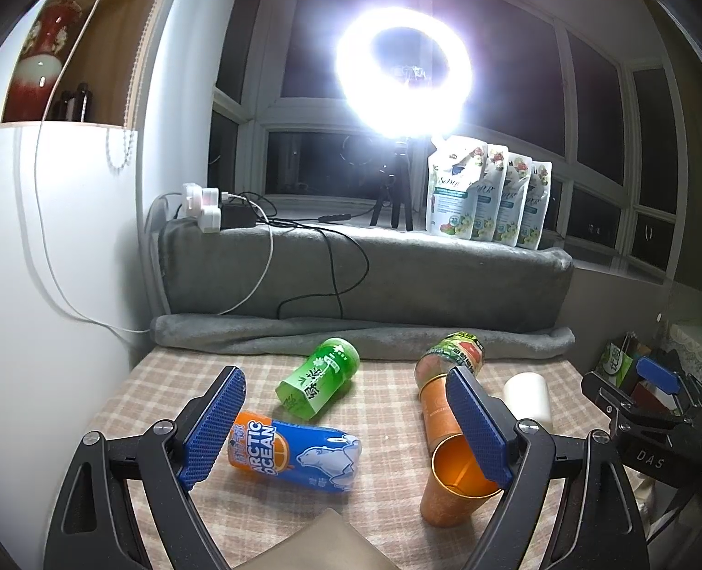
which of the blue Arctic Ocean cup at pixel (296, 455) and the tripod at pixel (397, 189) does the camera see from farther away The tripod
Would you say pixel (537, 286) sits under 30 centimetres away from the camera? Nope
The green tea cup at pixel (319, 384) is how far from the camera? About 32.8 centimetres
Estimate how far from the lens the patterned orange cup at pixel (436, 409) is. About 29.5 centimetres
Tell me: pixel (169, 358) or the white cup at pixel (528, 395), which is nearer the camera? The white cup at pixel (528, 395)
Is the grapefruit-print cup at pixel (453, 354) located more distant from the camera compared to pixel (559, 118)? Nope
